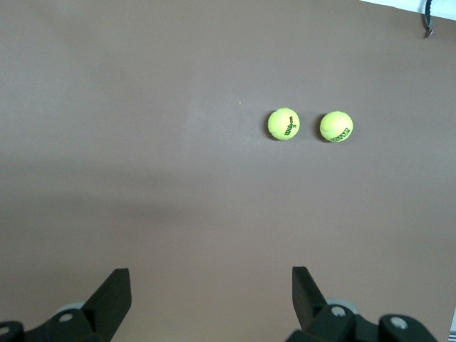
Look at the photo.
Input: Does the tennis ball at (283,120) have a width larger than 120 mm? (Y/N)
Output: N
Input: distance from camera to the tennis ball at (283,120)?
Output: 22.8 in
